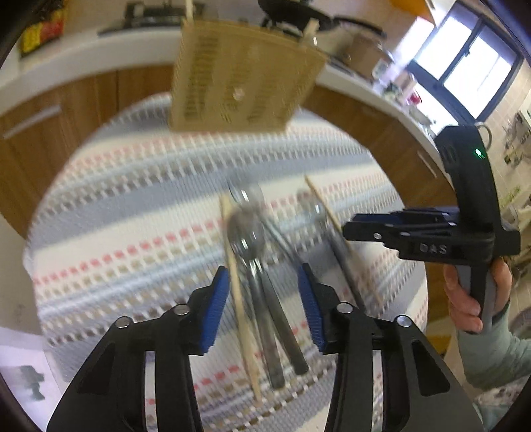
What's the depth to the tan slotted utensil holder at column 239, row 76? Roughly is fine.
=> 19 cm
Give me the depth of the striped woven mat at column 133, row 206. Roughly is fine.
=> 17 cm
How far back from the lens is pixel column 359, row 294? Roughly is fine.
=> 21 cm
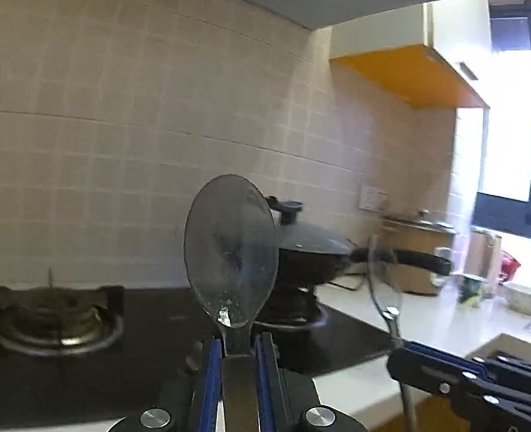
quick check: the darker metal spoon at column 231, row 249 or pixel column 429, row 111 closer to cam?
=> the darker metal spoon at column 231, row 249
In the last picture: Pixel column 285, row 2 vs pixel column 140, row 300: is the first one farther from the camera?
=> yes
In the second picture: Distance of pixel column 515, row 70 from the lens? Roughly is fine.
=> 137 cm
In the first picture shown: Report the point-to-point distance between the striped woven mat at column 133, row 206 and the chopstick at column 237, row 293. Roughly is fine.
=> 13 cm
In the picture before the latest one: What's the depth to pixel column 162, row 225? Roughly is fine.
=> 17 cm
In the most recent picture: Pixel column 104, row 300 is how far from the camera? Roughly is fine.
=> 53 cm
